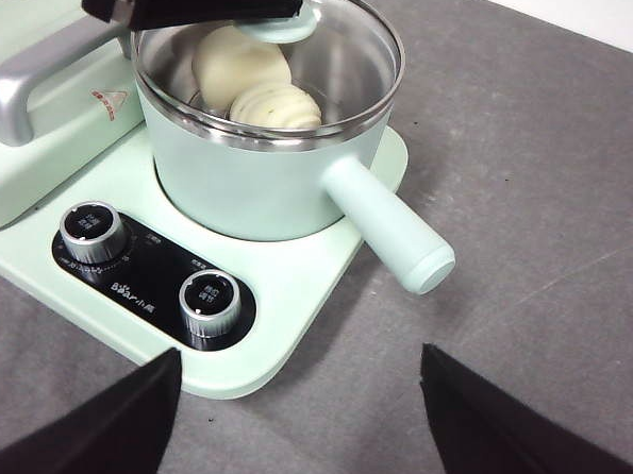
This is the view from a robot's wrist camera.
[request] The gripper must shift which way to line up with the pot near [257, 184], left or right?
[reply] left
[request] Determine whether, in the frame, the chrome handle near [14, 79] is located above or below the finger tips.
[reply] above
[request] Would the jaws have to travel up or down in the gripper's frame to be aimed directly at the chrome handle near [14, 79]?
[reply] up
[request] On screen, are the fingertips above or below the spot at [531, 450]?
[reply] above
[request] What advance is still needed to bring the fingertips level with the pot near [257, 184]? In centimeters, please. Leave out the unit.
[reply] 15
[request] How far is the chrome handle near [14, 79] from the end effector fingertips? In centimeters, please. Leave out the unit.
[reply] 25
